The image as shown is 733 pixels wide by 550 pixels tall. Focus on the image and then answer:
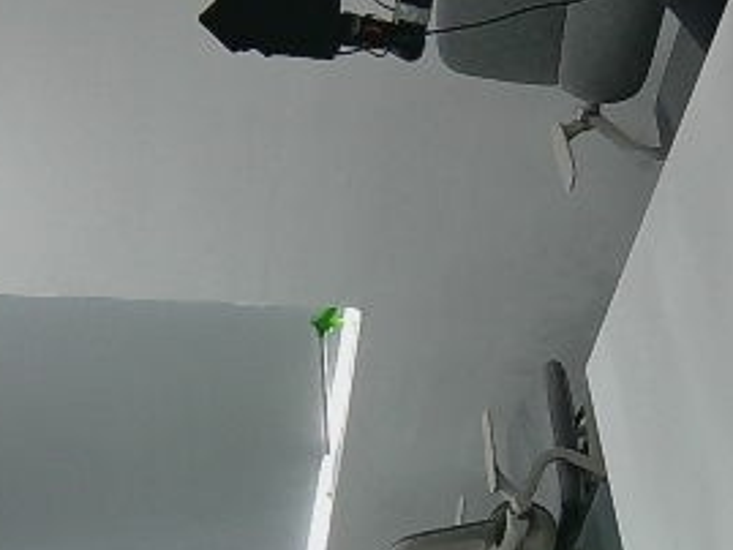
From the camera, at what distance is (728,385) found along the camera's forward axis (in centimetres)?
130.4

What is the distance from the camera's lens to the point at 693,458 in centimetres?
138.5

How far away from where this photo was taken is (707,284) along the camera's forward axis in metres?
1.379

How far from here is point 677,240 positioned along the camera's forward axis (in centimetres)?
147.2

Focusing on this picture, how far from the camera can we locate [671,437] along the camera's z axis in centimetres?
145.5
